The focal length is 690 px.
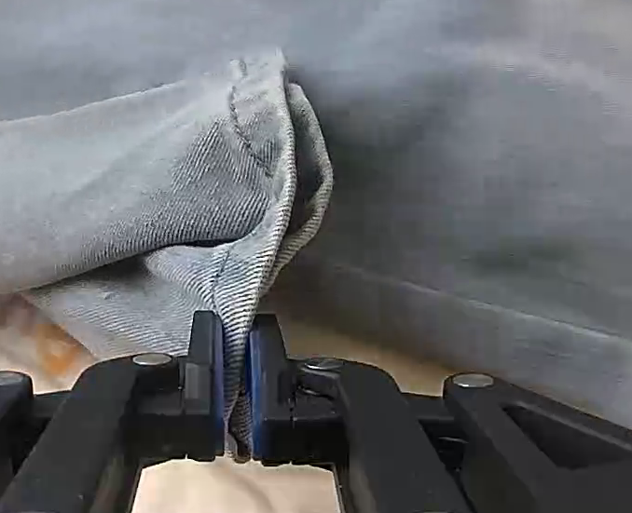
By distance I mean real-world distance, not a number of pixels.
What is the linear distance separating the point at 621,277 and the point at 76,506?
0.657ft

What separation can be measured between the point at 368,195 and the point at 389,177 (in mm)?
10

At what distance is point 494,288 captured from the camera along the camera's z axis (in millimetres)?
239

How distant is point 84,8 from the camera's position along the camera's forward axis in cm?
35.5

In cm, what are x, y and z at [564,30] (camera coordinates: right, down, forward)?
(10.1, -8.7, 25.2)

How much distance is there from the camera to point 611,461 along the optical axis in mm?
76

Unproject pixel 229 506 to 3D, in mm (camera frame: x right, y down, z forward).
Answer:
(-28, 87, 226)

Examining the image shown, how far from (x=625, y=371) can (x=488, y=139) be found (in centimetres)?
9.5

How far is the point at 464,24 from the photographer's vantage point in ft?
0.859

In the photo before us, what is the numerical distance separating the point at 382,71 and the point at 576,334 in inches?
4.87

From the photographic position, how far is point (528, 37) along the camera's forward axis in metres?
0.252

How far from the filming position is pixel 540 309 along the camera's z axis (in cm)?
23.2

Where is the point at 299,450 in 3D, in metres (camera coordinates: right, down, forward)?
(-0.002, 0.027, 0.095)

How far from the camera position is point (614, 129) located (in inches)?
8.73

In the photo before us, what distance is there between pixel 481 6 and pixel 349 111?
73mm

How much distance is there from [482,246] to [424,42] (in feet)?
0.279

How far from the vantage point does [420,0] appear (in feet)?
0.901

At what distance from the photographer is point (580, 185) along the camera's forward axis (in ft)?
0.729
